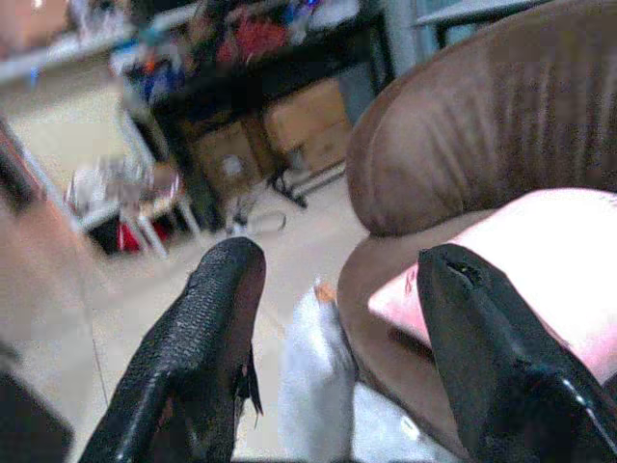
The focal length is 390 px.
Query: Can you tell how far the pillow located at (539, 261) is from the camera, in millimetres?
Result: ~464 mm
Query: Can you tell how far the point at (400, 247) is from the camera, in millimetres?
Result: ~799 mm
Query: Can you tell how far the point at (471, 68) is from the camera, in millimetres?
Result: ~773 mm
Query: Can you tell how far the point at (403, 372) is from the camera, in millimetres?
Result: ~572 mm
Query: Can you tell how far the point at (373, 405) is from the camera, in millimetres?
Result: ~566 mm
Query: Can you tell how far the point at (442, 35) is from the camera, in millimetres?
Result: ~1113 mm
